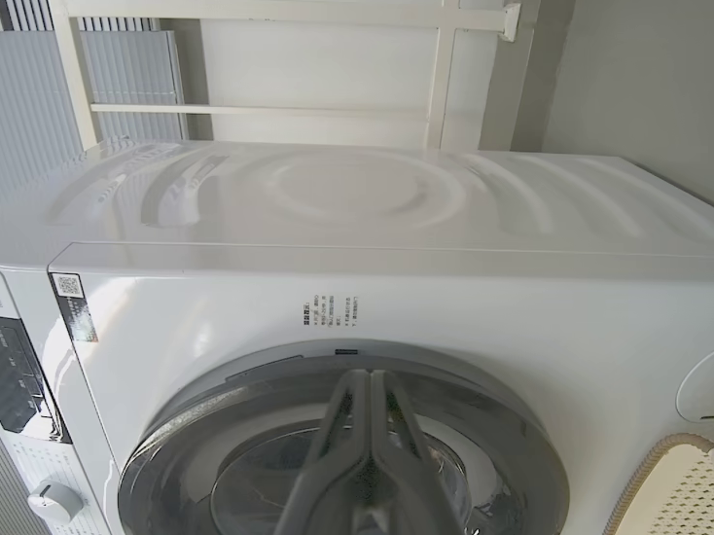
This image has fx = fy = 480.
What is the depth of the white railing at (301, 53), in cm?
90.3
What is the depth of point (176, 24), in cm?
93.0
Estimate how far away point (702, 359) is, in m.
0.408
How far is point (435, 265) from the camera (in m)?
0.375
